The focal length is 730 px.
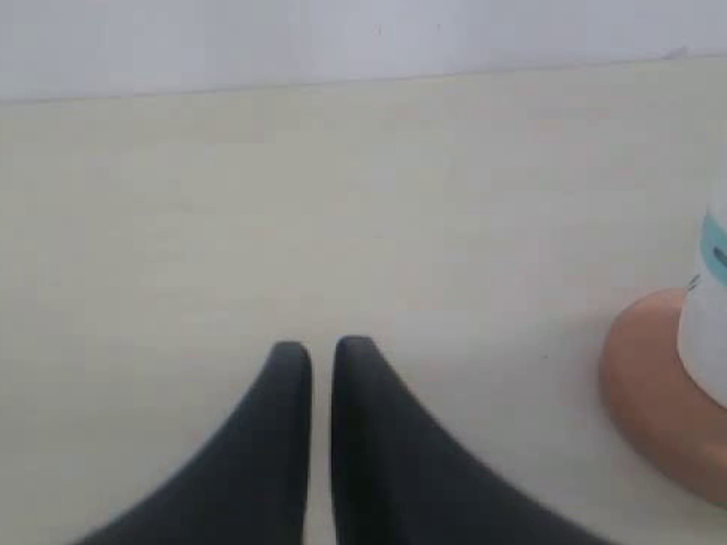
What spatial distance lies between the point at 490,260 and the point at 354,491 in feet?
1.136

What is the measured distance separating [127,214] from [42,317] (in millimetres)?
105

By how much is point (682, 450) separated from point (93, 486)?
238mm

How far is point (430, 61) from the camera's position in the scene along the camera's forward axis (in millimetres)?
641

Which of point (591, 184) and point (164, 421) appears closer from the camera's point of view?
point (164, 421)

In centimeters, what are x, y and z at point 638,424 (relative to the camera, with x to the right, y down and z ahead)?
(11.3, 6.3, 31.8)

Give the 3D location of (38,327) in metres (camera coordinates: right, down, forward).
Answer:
(-0.174, 0.030, 0.388)

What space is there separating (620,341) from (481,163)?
20.6 centimetres

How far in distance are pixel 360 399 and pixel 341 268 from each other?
0.331 metres

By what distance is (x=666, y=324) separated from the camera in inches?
13.91

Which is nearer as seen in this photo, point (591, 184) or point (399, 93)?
point (591, 184)

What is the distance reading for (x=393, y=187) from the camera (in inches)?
19.50

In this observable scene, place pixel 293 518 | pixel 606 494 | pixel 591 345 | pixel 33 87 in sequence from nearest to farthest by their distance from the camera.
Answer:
pixel 293 518
pixel 606 494
pixel 591 345
pixel 33 87

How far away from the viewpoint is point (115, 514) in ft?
0.978

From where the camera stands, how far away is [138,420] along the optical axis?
0.336 metres

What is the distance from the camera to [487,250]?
43.6 cm

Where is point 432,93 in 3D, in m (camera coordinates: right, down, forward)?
(0.058, -0.152, 0.620)

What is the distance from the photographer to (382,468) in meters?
0.079

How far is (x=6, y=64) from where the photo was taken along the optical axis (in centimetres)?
60.2

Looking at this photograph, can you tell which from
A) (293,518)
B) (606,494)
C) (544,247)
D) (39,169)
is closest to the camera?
(293,518)

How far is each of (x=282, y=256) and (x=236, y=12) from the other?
0.266 m

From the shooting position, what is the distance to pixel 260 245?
0.444m
